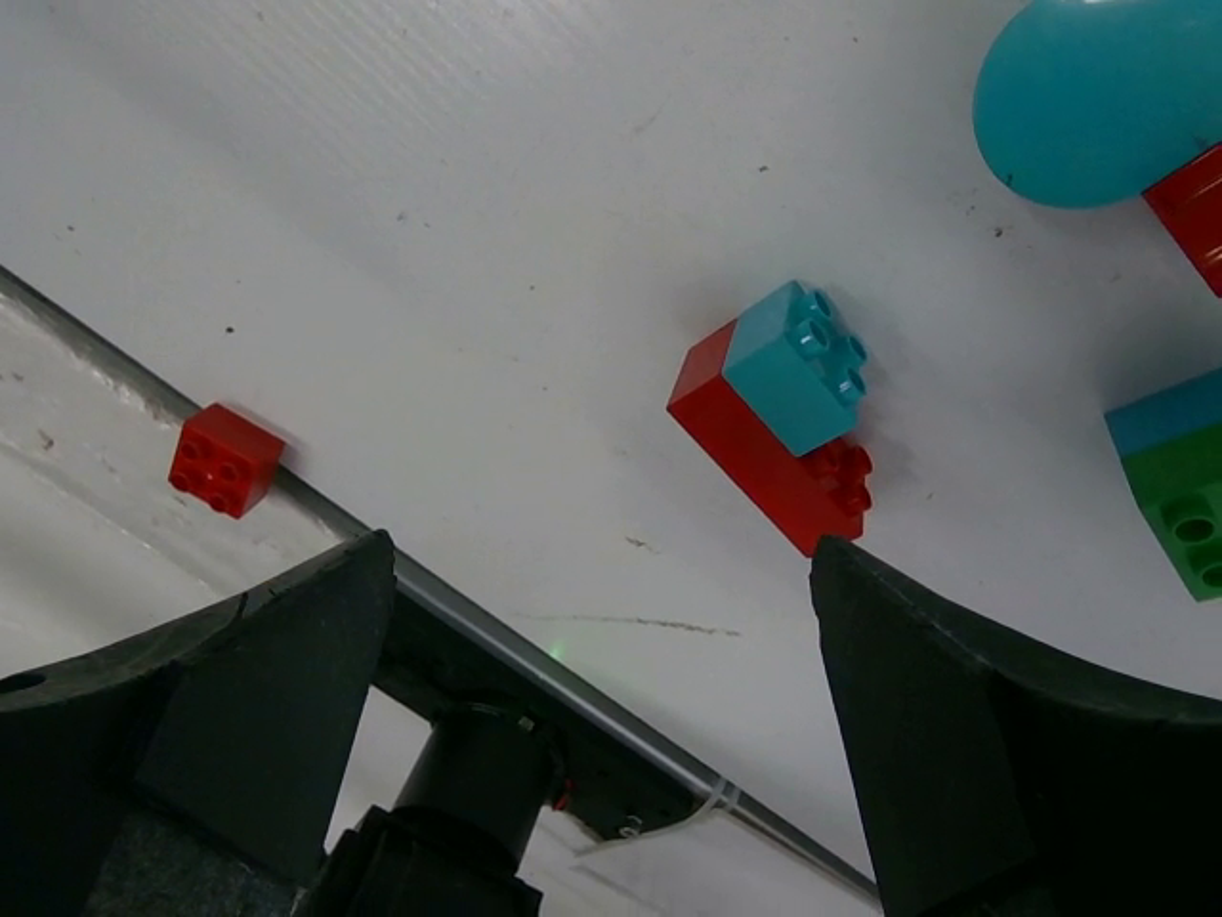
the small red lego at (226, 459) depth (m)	0.28
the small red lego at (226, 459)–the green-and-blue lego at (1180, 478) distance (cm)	30
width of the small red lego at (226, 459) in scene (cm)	4
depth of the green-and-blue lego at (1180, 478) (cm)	17
